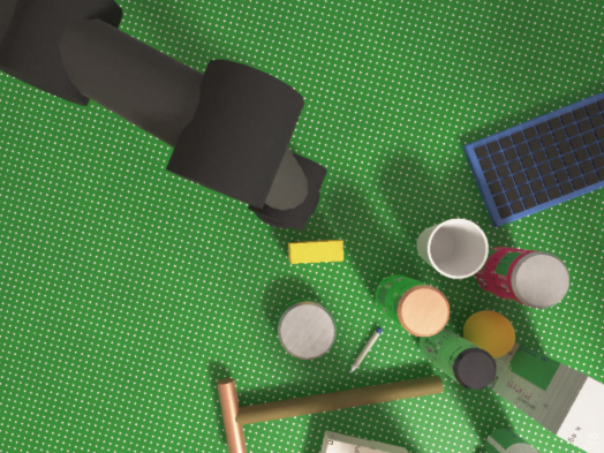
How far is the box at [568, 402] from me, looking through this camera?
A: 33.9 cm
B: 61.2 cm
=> B
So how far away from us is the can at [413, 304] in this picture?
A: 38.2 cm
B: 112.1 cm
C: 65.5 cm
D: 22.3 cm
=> C
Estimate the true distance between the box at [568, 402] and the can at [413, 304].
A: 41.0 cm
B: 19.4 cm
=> B
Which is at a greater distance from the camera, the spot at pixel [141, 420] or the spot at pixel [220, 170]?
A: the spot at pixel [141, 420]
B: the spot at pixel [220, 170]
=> A
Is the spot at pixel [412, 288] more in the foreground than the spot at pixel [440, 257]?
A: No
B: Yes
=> B
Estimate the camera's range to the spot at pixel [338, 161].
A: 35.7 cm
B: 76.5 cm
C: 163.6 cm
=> B
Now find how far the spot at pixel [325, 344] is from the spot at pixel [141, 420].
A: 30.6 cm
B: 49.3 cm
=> A
